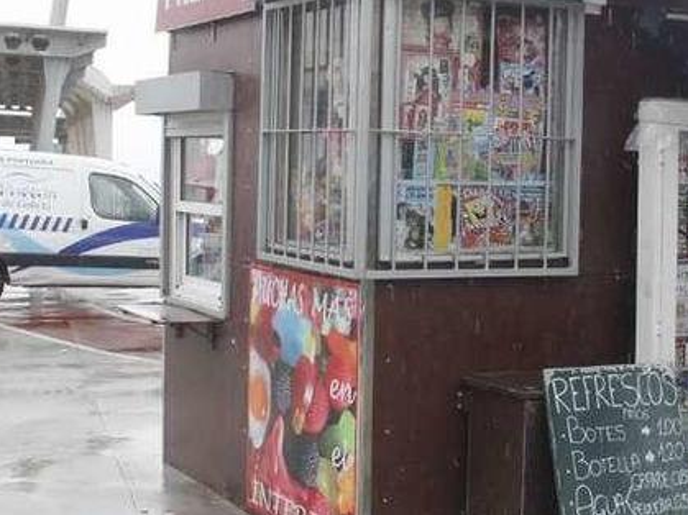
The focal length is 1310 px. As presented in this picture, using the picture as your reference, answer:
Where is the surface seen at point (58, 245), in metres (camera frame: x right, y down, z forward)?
(-3.73, -0.17, 17.44)

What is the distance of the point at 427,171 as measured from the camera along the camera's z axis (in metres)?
5.66

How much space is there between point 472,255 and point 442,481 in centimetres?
100

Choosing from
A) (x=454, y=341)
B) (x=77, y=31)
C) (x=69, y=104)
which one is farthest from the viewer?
(x=69, y=104)

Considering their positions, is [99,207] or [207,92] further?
[99,207]

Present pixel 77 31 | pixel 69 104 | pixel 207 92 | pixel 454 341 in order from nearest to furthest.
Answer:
pixel 454 341 → pixel 207 92 → pixel 77 31 → pixel 69 104

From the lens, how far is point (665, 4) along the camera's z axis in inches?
232

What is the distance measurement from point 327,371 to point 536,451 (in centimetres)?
105

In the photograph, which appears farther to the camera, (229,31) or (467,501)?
(229,31)

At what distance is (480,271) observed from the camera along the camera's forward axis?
5700 mm

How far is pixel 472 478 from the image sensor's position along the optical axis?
223 inches

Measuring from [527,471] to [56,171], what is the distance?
13.1 meters

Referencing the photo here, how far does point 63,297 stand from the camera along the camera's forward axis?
19.6 m

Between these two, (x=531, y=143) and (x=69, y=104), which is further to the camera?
(x=69, y=104)

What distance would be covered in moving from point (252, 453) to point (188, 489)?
95cm

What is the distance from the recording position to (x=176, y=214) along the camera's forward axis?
310 inches

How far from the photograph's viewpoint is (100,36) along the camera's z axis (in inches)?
1067

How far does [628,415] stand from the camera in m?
5.41

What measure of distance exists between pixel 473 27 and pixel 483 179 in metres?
0.67

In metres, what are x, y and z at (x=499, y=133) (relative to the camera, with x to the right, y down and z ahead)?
(0.69, -0.55, 5.75)

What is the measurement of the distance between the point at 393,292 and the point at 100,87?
51082 mm

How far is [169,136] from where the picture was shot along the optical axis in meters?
7.82

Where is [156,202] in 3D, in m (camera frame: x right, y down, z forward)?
(-2.50, -0.74, 17.76)
